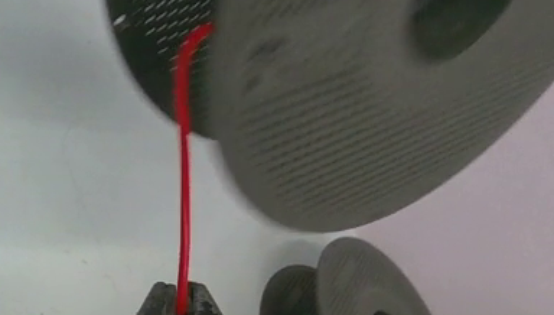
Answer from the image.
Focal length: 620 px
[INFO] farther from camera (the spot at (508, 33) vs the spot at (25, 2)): the spot at (25, 2)
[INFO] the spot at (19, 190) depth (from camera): 40.1 centimeters
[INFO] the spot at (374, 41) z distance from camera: 18.9 centimeters
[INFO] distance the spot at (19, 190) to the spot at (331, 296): 25.7 centimeters
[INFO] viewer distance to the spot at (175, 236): 50.0 centimeters
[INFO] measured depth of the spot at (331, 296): 50.4 centimeters
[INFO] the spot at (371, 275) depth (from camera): 57.7 centimeters
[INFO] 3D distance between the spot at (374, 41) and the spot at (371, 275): 41.7 centimeters
